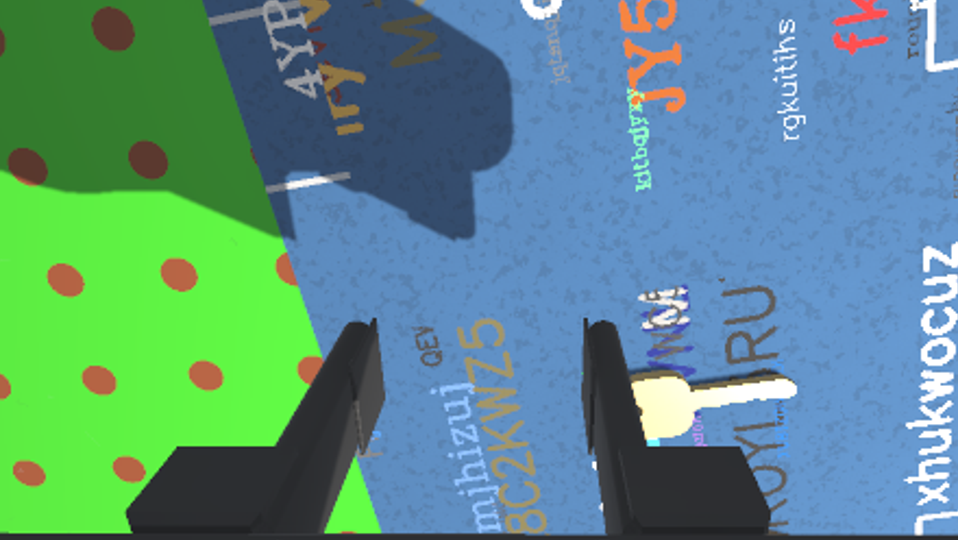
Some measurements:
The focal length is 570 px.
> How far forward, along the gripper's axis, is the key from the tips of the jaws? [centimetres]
3.6 cm
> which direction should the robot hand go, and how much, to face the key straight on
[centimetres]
right: 5.1 cm, then down: 3.8 cm
